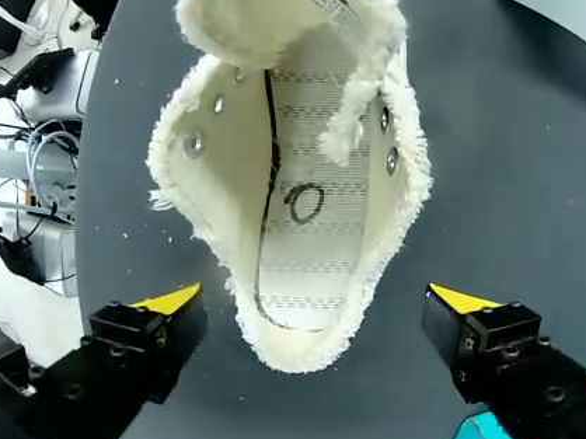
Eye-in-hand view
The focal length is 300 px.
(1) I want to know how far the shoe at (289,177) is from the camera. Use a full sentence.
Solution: The camera sees the shoe at (289,177) at a depth of 17.8 cm.
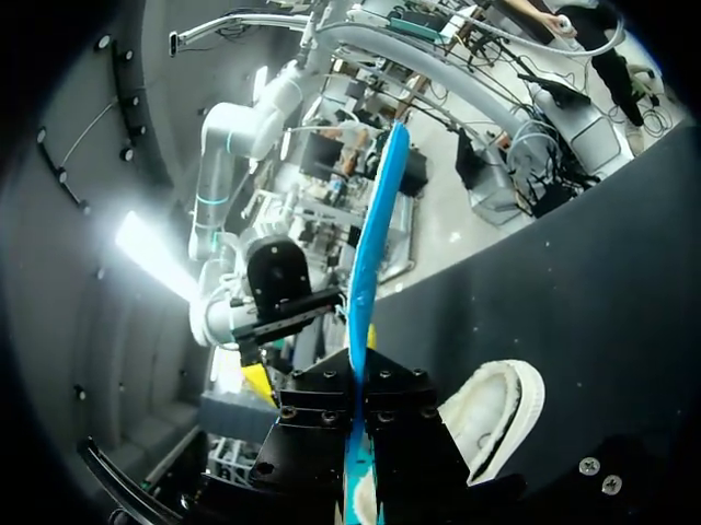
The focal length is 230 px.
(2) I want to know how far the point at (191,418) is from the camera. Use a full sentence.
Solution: The camera sees the point at (191,418) at a depth of 327.5 cm.
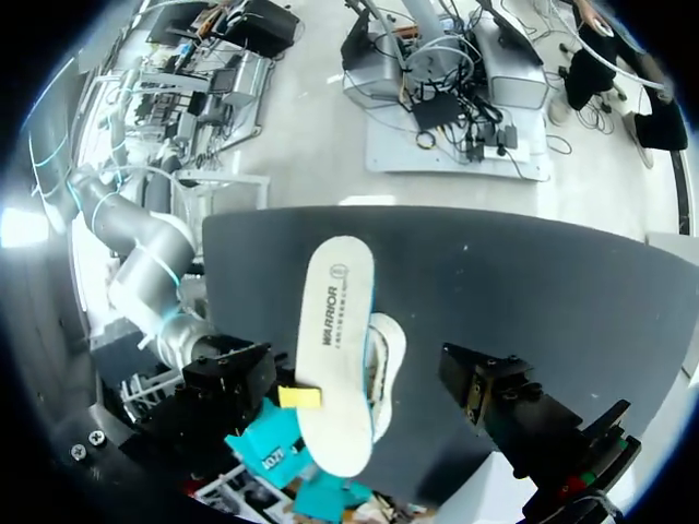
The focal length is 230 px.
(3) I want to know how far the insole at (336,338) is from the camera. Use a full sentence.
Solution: The camera sees the insole at (336,338) at a depth of 18.7 cm.
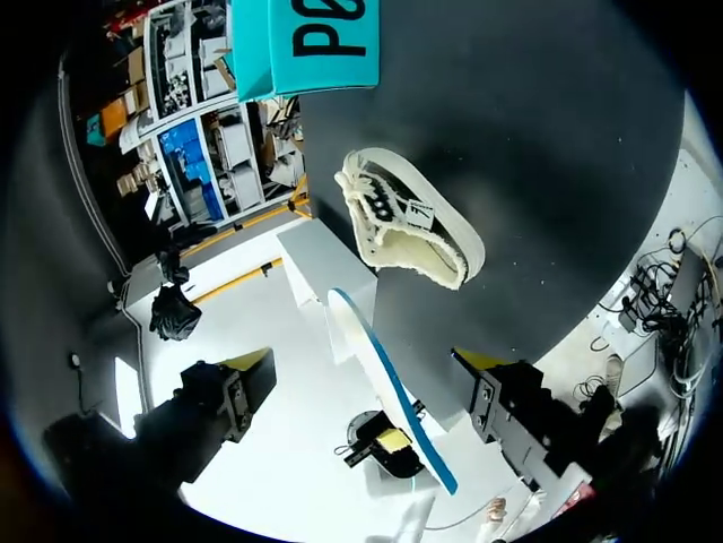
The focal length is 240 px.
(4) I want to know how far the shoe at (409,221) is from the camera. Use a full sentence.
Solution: The camera sees the shoe at (409,221) at a depth of 26.4 cm.
